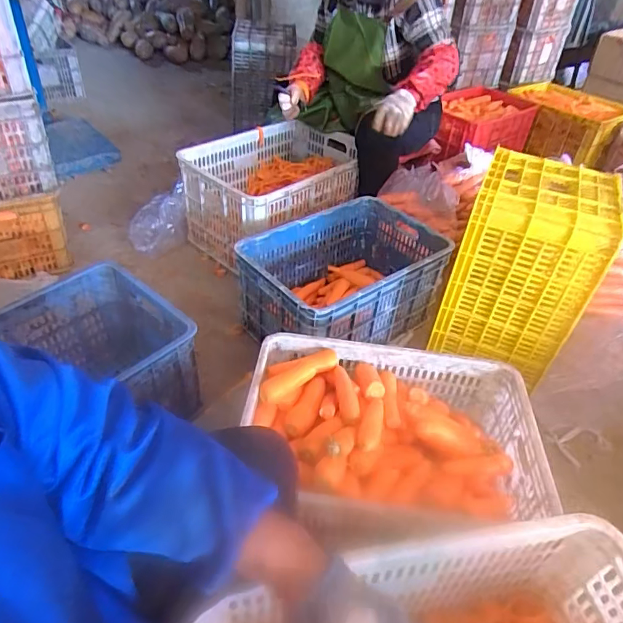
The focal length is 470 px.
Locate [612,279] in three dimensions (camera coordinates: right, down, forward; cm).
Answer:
(96.8, -10.4, 152.3)

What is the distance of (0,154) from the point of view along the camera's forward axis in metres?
1.334

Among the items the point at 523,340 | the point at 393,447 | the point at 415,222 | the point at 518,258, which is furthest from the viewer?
the point at 415,222

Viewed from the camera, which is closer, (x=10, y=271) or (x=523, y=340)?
(x=523, y=340)

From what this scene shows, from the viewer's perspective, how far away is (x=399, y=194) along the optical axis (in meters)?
1.688

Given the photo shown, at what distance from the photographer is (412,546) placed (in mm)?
670

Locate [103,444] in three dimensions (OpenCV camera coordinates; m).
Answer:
(-0.166, 0.107, 0.380)

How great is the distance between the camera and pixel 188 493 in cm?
37.5

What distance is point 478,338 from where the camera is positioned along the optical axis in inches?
48.43

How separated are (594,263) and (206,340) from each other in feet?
3.367

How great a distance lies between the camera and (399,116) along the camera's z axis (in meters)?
1.446

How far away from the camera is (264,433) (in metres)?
0.565

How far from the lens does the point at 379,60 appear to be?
1.679 meters

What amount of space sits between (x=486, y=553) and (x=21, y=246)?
1.537m

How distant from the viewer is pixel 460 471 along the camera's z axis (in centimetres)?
86.0

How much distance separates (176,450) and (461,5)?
2784 mm

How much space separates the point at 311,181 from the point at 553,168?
0.714 meters

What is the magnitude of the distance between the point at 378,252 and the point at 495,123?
3.477 feet

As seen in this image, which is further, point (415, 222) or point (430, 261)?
point (415, 222)

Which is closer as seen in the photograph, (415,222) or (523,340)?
(523,340)

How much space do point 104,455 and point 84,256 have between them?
1543 mm

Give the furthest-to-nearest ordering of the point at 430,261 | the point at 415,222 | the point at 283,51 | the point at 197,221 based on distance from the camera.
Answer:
1. the point at 283,51
2. the point at 197,221
3. the point at 415,222
4. the point at 430,261

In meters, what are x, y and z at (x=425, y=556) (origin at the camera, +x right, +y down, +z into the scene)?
(0.159, 0.343, 0.664)
